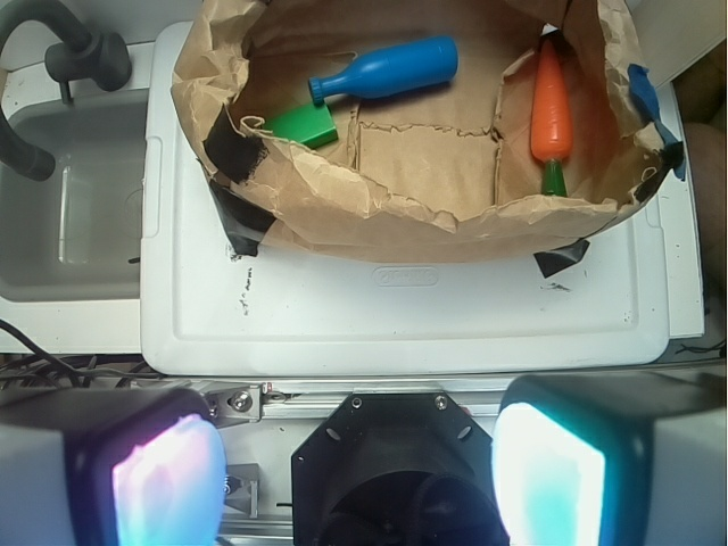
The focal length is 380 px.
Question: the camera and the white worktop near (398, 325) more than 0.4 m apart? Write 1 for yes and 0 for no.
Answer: 0

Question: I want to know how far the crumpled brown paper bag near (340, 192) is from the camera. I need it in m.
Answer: 0.167 m

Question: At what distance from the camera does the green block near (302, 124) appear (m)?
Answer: 0.276 m

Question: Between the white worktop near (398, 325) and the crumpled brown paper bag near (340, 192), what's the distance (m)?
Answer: 0.142 m

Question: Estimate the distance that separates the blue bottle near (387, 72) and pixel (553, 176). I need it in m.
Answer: 0.144 m

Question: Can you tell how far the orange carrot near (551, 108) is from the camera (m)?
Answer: 0.268 m

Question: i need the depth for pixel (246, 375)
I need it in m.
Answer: 0.281 m

